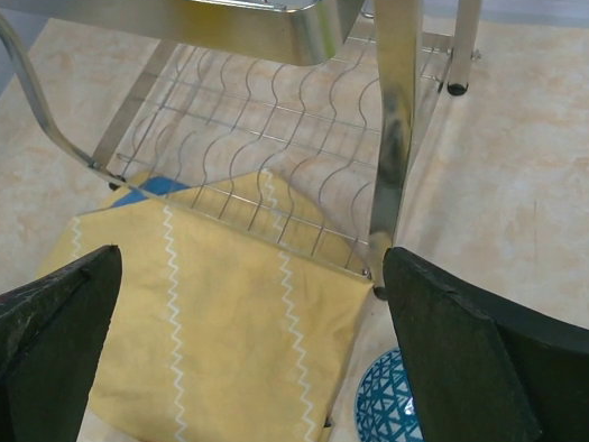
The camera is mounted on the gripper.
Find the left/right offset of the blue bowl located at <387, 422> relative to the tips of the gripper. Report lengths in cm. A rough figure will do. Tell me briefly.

Around 11 cm right.

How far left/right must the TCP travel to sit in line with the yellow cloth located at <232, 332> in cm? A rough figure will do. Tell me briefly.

About 3 cm left, I think.

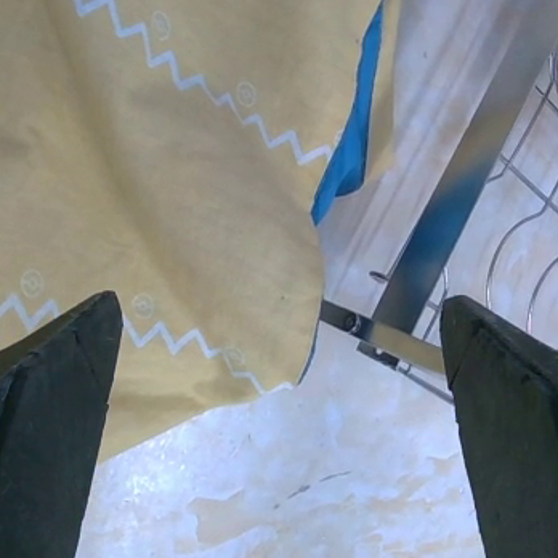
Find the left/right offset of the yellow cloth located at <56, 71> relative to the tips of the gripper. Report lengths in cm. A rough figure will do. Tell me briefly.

Around 9 cm left.

